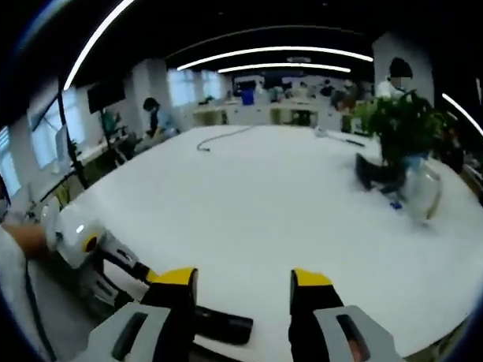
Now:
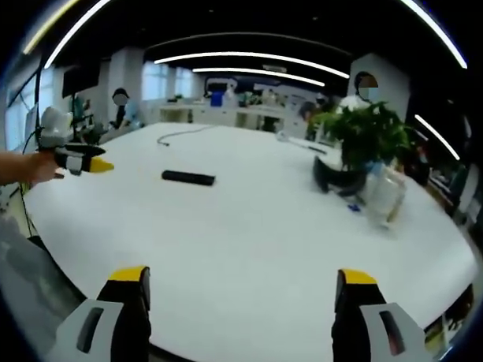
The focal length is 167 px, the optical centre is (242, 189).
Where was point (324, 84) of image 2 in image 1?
[349, 70]
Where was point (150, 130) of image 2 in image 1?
[187, 136]
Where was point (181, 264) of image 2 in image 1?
[235, 273]
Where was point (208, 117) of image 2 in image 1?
[242, 117]
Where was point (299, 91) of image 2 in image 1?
[326, 80]
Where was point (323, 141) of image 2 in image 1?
[359, 131]
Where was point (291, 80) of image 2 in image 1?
[317, 69]
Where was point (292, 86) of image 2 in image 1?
[319, 75]
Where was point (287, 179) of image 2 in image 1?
[331, 178]
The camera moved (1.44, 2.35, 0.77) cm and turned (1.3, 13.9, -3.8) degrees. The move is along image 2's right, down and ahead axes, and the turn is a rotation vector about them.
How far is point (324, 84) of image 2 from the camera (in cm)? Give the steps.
In image 1: (349, 70)
Lens distortion: too large to triangulate
Depth: about 359.9 cm
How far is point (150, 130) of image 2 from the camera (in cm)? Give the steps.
In image 1: (187, 136)
Lens distortion: too large to triangulate
Depth: about 93.6 cm
